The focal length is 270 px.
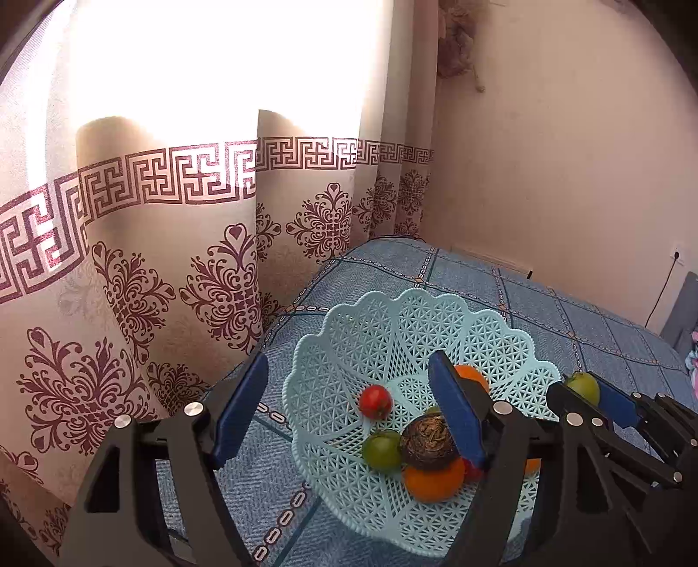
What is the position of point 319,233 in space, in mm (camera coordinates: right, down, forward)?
(-42, -83, 419)

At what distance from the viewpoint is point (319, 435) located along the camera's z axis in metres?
0.148

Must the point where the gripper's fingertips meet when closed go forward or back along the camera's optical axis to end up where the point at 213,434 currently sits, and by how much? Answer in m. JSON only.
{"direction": "back", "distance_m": 0.068}

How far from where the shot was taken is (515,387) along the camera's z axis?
0.631 feet

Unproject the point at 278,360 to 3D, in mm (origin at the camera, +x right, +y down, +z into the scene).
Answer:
(-61, 68, 232)

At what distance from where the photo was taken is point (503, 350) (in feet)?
0.709

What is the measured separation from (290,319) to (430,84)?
0.775 m

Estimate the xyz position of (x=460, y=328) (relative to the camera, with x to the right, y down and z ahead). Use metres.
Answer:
(0.110, 0.041, 0.240)

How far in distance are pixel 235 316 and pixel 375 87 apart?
47.3 cm

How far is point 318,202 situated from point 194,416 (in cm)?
36.7

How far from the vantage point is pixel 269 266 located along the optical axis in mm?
431

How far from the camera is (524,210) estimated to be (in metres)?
0.966

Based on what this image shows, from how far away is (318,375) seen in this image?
182 mm

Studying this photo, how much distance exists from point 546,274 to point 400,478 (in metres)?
1.294

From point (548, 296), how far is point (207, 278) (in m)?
0.521

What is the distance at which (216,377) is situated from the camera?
0.961ft

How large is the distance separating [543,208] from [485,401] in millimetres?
1241

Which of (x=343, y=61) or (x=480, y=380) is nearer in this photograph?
(x=480, y=380)

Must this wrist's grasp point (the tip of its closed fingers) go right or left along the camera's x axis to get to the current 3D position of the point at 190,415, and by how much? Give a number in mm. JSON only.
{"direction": "left", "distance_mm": 47}

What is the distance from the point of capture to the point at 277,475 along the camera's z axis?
143 millimetres

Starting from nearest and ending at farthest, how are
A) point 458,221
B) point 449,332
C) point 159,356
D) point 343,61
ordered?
point 449,332
point 159,356
point 343,61
point 458,221

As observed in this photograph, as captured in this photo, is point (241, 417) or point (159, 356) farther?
point (159, 356)

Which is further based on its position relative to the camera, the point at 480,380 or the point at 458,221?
the point at 458,221

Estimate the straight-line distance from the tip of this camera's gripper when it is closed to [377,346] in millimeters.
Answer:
106

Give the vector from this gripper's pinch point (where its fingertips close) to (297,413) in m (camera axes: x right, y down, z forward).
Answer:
(-0.028, 0.039, 0.012)

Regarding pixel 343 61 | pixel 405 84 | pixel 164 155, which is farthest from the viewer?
pixel 405 84

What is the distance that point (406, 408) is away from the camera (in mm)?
198
